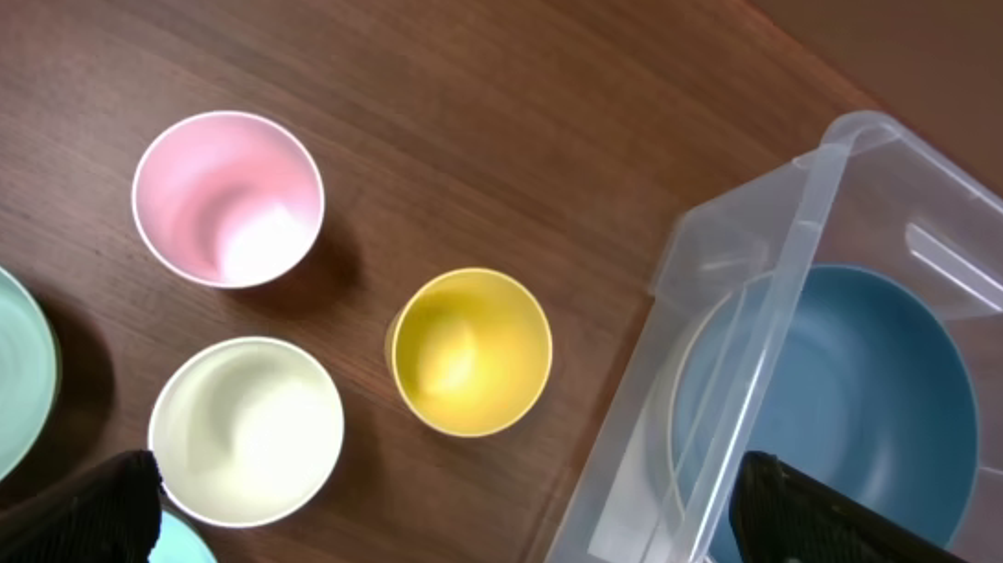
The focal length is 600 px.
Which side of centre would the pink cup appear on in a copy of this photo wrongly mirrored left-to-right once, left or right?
right
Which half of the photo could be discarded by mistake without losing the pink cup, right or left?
right
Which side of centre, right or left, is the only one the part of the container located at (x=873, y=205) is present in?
right
